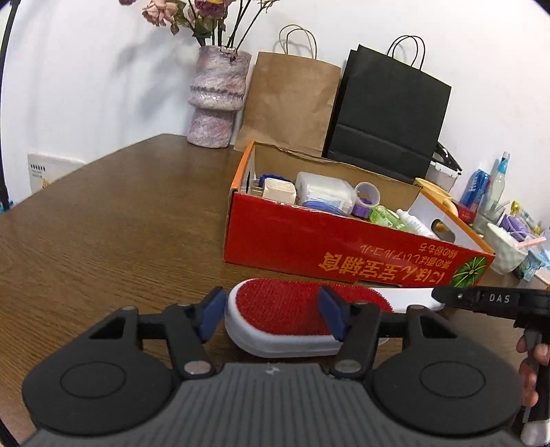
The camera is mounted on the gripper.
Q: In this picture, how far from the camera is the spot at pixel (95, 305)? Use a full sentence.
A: The range from the camera to the spot at pixel (95, 305) is 0.148 metres.
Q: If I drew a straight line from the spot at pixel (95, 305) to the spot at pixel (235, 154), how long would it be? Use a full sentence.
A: The 3D distance between the spot at pixel (95, 305) and the spot at pixel (235, 154) comes to 0.471 metres.
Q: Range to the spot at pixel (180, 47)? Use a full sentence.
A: The camera is separated from the spot at pixel (180, 47) by 0.537 metres.
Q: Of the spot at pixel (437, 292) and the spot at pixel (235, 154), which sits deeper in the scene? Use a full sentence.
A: Looking at the spot at pixel (437, 292) and the spot at pixel (235, 154), the one further back is the spot at pixel (235, 154).
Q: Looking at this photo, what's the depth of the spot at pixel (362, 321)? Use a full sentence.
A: From the viewpoint of this photo, the spot at pixel (362, 321) is 0.086 metres away.
